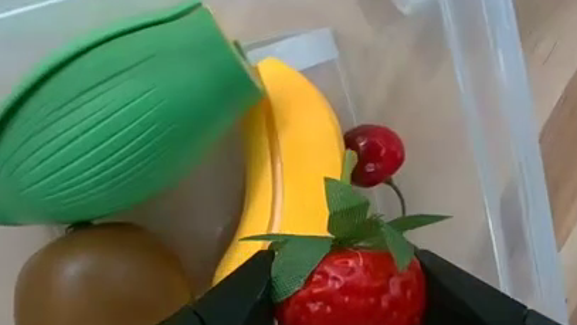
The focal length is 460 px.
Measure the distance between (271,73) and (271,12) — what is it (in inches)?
1.44

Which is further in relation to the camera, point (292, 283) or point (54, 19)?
point (54, 19)

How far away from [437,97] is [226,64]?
0.103 m

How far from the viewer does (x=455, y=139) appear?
0.646ft

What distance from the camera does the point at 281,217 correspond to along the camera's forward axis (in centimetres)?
14.7

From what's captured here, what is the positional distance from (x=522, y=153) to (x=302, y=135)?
0.116m

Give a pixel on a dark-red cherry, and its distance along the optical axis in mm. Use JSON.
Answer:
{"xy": [374, 152], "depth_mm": 168}

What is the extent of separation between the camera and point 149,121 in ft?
0.396

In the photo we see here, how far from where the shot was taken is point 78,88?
120mm

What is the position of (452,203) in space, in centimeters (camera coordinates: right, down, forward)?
(7.3, 1.8, 20.0)

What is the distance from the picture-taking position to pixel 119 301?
0.132m

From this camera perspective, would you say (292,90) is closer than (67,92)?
No

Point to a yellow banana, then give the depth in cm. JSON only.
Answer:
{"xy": [292, 148], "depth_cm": 14.7}

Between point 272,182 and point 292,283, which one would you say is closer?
point 292,283

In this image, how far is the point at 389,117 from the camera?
0.190m

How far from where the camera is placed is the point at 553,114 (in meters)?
0.205

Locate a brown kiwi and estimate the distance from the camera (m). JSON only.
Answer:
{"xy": [101, 290], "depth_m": 0.131}

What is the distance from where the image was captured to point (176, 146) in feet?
0.413

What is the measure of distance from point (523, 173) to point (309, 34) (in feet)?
0.381

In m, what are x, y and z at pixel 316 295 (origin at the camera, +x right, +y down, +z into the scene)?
(0.005, 0.025, 0.085)
